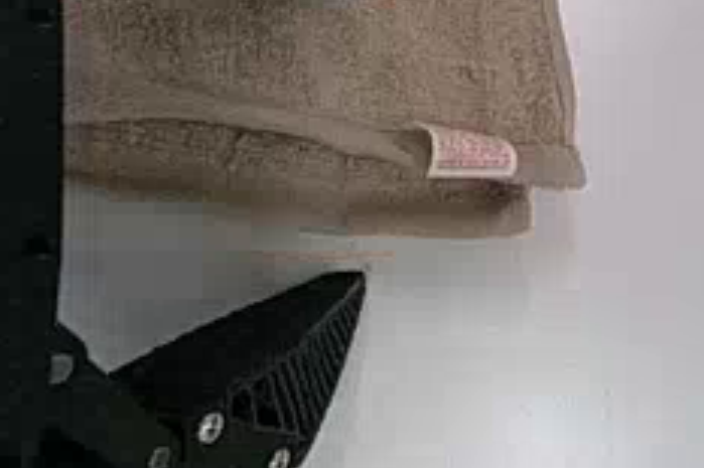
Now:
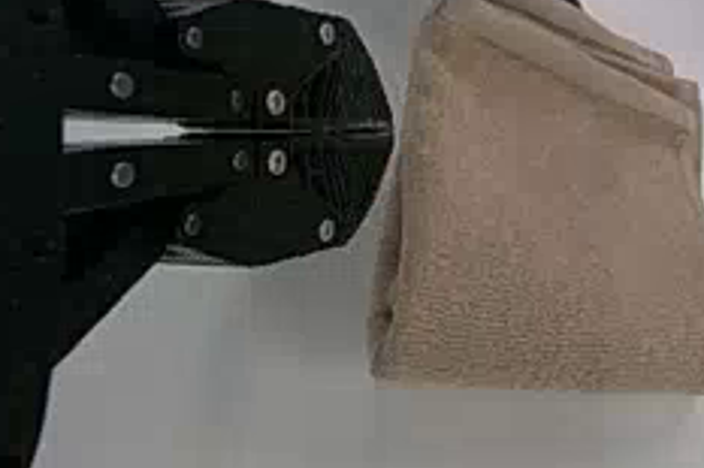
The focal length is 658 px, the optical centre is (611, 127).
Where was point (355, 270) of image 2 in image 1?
out of view
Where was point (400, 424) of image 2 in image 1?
out of view
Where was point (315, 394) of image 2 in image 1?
out of view
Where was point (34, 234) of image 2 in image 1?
on the gripper
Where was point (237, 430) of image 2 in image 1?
out of view
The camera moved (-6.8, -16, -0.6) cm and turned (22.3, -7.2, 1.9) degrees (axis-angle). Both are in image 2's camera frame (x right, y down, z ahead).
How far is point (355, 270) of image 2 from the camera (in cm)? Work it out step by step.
Same point in image 1: out of view, so can't triangulate
Depth by eye ≈ 26.7 cm
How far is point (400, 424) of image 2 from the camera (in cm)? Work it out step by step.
Same point in image 1: out of view, so can't triangulate
Depth by eye ≈ 24.4 cm
